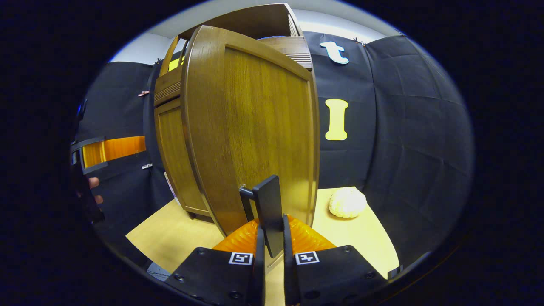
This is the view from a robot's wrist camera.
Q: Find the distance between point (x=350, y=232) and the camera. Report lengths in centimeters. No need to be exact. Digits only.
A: 12
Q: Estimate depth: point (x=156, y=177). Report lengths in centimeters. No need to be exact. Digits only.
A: 26
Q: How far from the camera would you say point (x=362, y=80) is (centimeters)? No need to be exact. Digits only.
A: 25
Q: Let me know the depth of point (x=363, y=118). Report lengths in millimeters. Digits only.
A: 286
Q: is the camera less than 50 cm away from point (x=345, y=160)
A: yes
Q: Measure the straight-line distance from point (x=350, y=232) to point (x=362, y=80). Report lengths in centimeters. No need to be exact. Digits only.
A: 39
